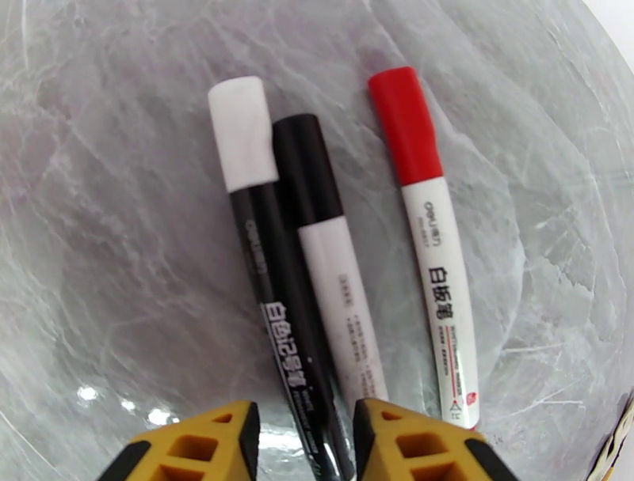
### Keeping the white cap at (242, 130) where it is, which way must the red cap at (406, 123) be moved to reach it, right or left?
Left

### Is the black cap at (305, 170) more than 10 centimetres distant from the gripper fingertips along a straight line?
No

